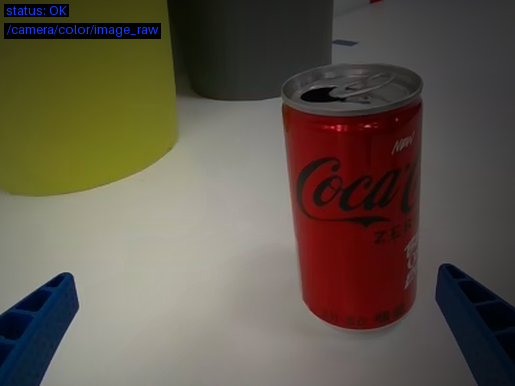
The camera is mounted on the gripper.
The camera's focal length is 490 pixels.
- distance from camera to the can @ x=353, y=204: 17cm.
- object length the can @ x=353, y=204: 11cm.
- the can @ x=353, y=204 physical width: 5cm.
